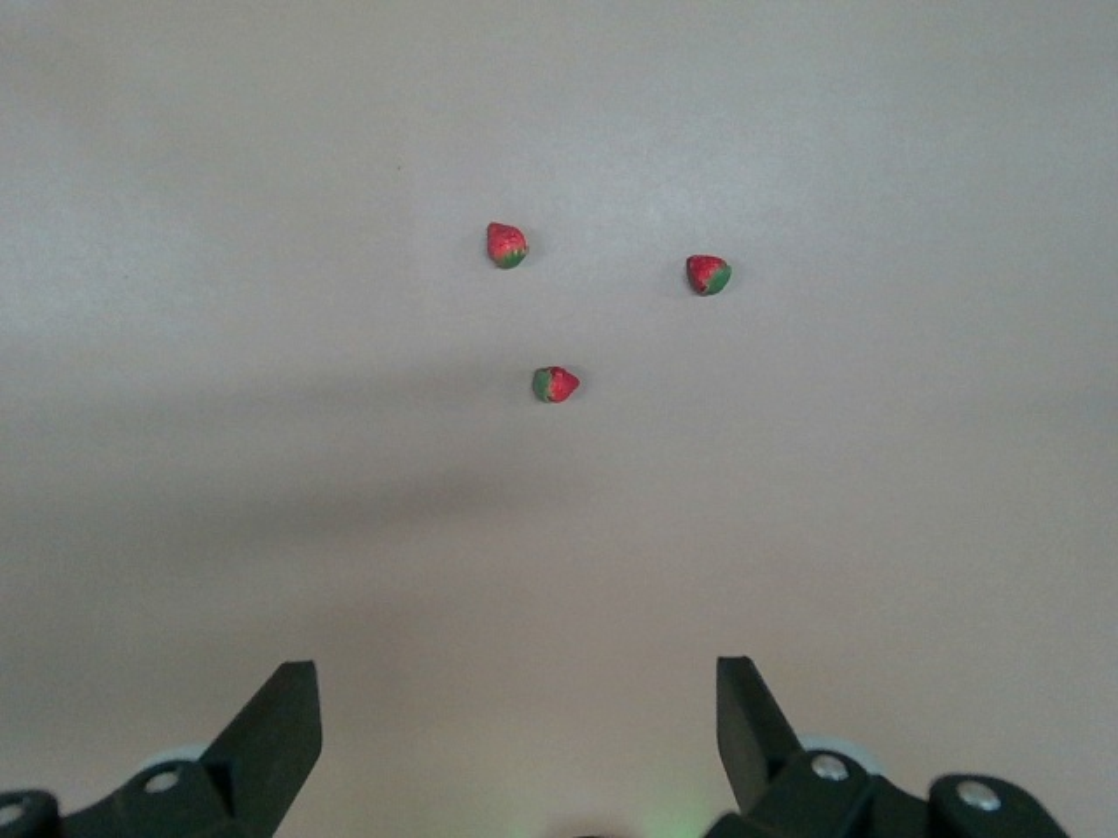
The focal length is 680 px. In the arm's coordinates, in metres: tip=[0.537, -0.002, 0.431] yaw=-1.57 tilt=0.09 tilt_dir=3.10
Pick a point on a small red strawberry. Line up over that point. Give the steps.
Small red strawberry: at (507, 240)
Spot straight below the gripper: (547, 389)
Error right in the picture ~ -0.030 m
Error up in the picture ~ 0.125 m
Picture right, in the arm's axes = (cos(yaw), sin(yaw)) = (cos(-1.57), sin(-1.57)) = (0.001, -1.000)
Picture up, in the arm's axes = (-sin(yaw), cos(yaw)) = (1.000, 0.001)
Move = error right * picture right + error up * picture up = -0.030 * (0.001, -1.000) + 0.125 * (1.000, 0.001) = (0.125, 0.030) m
Goal = tip + move = (0.537, -0.002) + (0.125, 0.030) = (0.662, 0.028) m
Length of the move = sqrt(0.125**2 + 0.030**2) = 0.129 m
Lined up before the move (within 0.02 m)? 0.129 >= 0.02, so no
